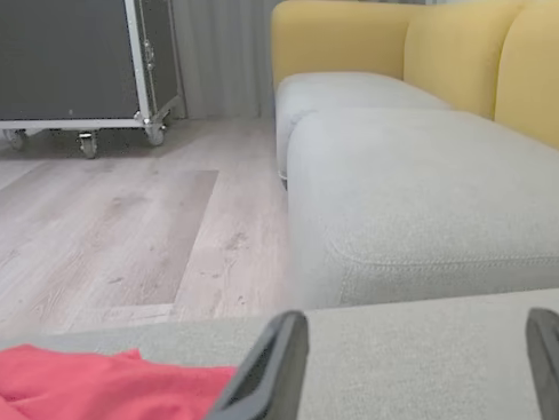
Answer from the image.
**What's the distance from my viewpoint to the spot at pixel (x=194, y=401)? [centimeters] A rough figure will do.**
About 28 centimeters.

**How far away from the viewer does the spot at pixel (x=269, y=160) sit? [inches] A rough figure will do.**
Its depth is about 100 inches.

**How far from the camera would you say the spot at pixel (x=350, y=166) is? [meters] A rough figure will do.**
It's about 0.94 meters away.

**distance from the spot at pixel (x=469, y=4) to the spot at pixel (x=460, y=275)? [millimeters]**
Close to 1634 millimeters.

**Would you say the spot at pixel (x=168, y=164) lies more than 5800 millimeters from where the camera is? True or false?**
false

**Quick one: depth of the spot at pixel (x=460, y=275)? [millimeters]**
Estimated at 605 millimeters.

